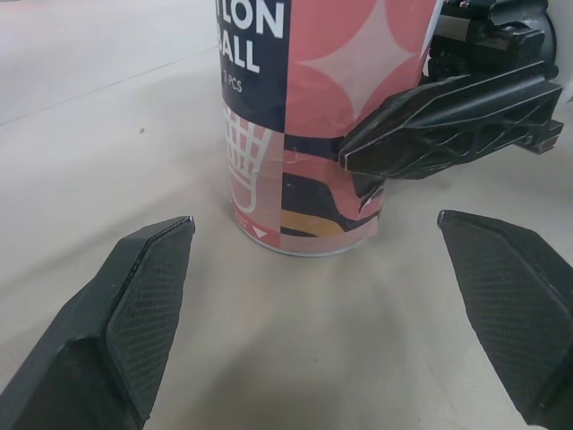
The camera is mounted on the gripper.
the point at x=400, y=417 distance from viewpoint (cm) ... 10
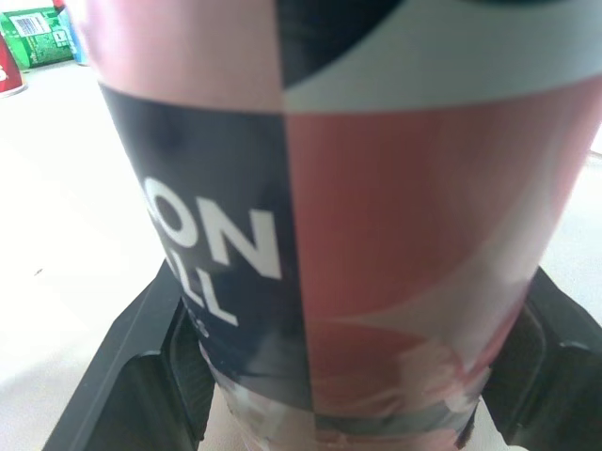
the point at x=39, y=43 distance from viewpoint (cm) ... 47
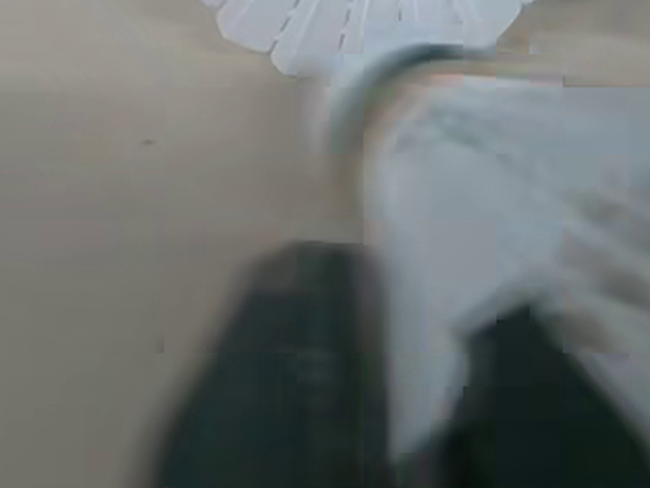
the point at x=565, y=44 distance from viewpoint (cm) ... 15
